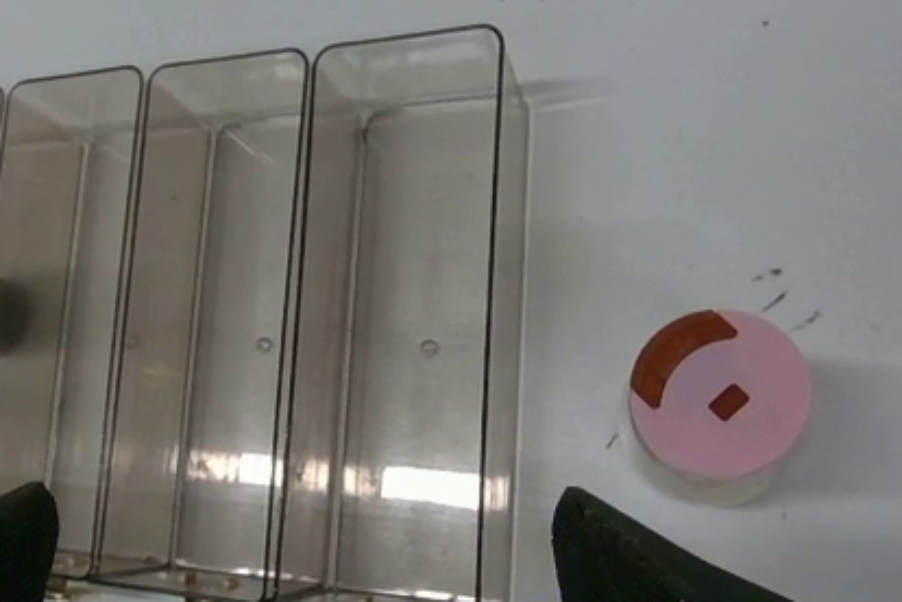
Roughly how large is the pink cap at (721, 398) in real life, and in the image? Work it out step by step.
Actual size ≈ 4.6 cm
Edges: (721, 310), (721, 478)
Apparent size = 478 - 310 = 168 px
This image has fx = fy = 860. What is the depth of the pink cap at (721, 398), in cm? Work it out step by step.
Depth = focal length × actual size / apparent size = 860 × 4.6 / 168 = 23.5 cm
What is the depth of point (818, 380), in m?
0.32
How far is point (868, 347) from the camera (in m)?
0.32
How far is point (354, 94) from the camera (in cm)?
38.3
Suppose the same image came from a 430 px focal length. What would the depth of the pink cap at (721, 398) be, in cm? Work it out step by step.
Depth = focal length × actual size / apparent size = 430 × 4.6 / 168 = 11.8 cm
